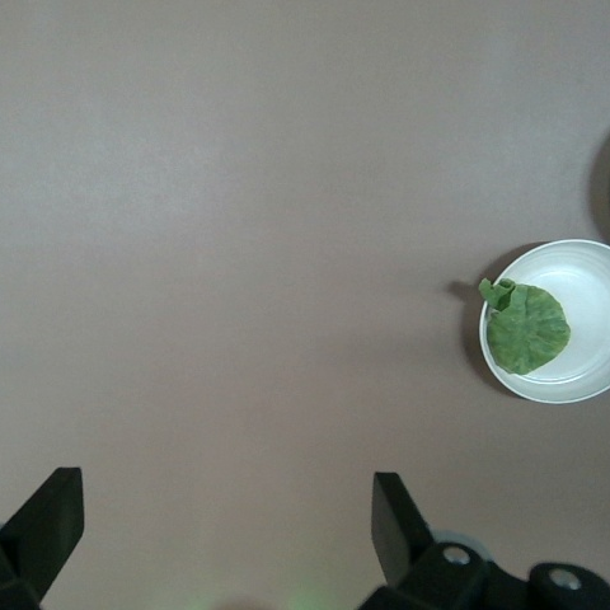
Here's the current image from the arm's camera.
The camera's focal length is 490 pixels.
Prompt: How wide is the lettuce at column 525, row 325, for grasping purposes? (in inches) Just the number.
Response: 3.7

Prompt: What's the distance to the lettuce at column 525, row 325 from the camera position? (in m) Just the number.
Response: 0.575

